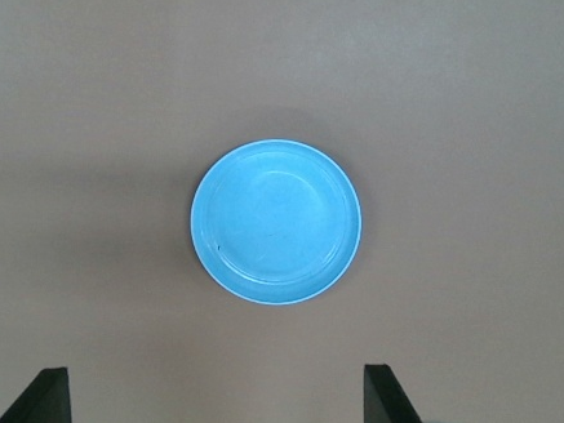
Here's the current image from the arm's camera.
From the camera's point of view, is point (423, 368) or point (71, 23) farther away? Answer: point (423, 368)
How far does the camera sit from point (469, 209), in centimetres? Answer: 60.2
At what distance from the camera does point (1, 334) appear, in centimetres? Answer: 63.6
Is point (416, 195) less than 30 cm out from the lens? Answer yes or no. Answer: no
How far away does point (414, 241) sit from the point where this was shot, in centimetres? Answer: 61.1
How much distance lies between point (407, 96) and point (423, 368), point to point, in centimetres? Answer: 33.9
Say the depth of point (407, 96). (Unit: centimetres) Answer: 57.3
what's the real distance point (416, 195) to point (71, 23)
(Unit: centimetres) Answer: 44.7
